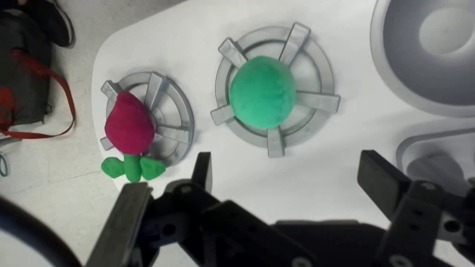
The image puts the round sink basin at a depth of 28.0 centimeters.
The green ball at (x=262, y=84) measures 6.3 centimeters across.
